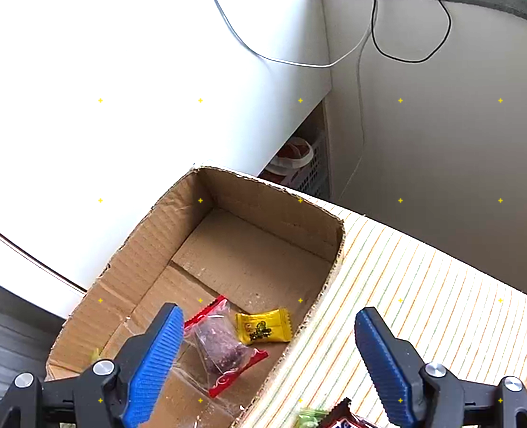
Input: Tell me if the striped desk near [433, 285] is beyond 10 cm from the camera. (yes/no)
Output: yes
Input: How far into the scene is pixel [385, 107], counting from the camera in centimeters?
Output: 56.0 cm or so.
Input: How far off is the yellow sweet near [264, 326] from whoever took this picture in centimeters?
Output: I'd estimate 22.6 cm.
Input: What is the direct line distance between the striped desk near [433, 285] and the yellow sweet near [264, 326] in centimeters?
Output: Just about 15.2 cm.
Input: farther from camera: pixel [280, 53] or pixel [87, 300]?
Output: Pixel [280, 53], it's more distant.
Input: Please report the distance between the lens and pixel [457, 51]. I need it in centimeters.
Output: Maybe 36.7 cm.
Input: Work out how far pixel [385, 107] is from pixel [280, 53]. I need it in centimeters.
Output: roughly 26.4 cm
